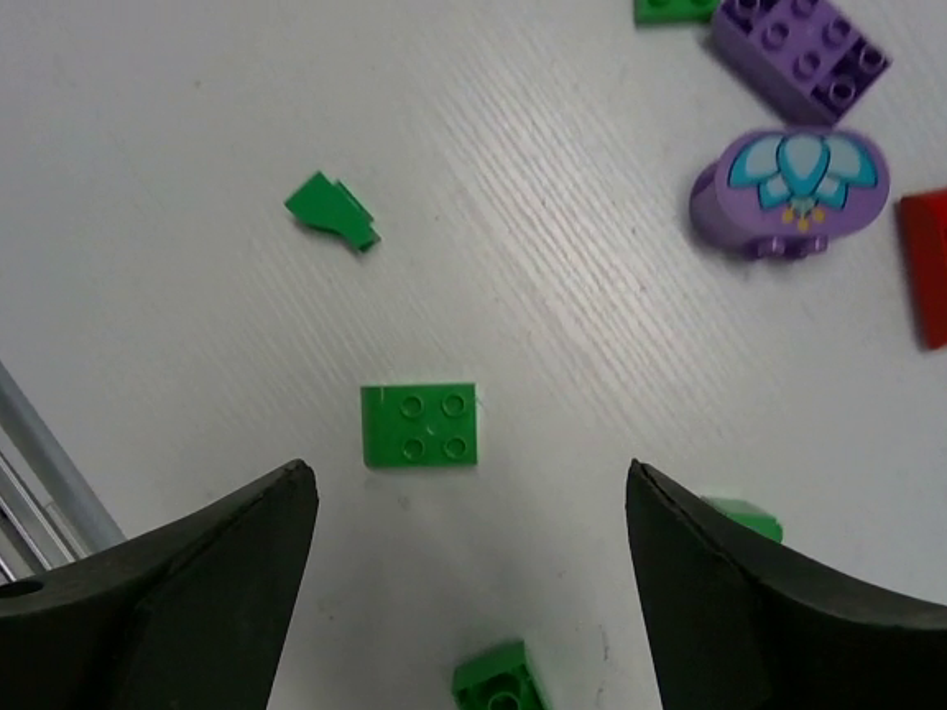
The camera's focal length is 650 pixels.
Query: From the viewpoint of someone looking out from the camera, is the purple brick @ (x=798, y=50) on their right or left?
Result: right
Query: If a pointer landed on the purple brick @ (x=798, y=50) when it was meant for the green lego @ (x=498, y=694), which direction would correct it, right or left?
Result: left
